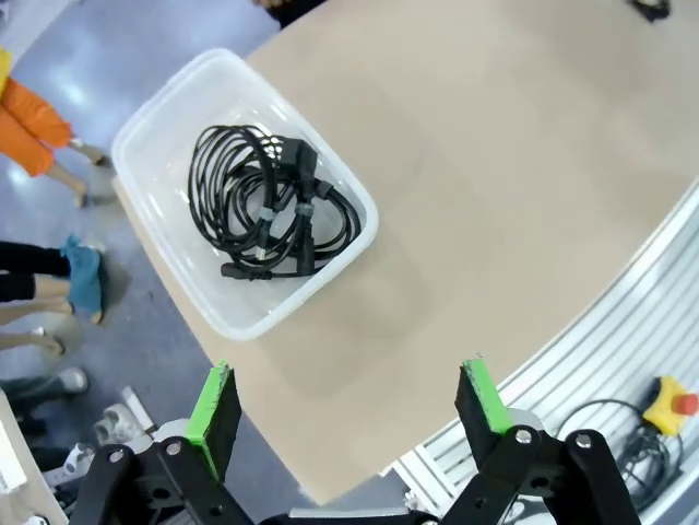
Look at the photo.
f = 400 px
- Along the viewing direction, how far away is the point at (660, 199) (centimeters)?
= 43.3
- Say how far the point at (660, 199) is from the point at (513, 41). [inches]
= 12.5
